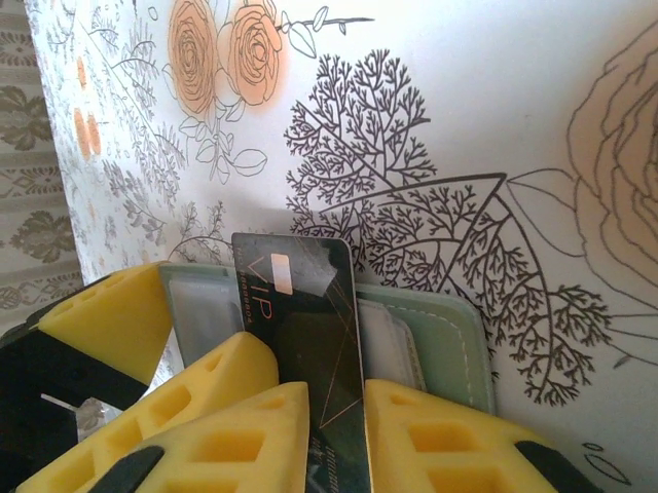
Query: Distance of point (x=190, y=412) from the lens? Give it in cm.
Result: 9.2 cm
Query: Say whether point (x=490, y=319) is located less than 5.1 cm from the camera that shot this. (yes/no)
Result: no
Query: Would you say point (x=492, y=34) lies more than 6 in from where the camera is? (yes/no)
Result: no
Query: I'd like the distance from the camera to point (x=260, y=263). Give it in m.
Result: 0.112 m
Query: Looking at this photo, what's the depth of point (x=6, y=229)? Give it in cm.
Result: 46.9 cm
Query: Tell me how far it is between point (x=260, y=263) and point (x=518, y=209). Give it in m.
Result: 0.069 m
